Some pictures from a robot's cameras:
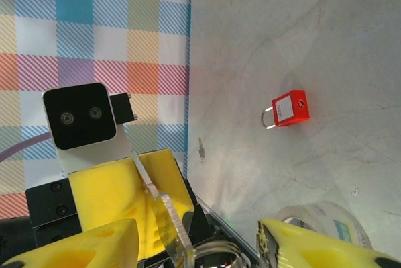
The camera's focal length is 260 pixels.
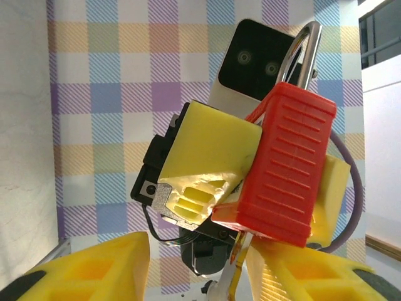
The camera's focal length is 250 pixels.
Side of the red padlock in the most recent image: right.
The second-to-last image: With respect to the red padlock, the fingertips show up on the left side of the frame.
